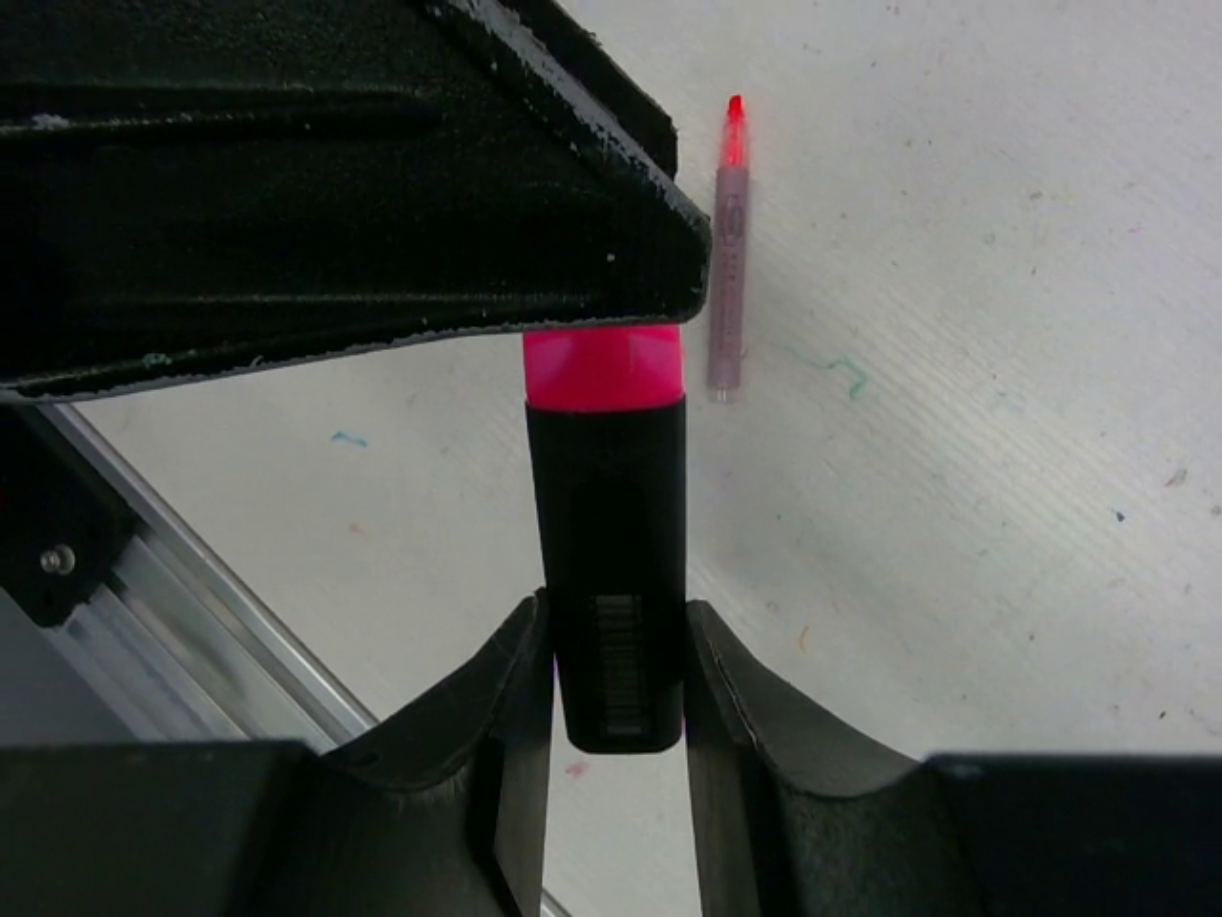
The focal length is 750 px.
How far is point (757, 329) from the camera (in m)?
0.27
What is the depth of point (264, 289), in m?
0.08
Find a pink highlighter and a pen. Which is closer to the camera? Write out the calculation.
Pink highlighter: pixel (604, 386), depth ~ 11.9 cm
Pen: pixel (732, 172), depth ~ 25.6 cm
Compare the depths: 11.9 < 25.6
Closer to the camera: pink highlighter
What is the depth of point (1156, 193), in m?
0.23
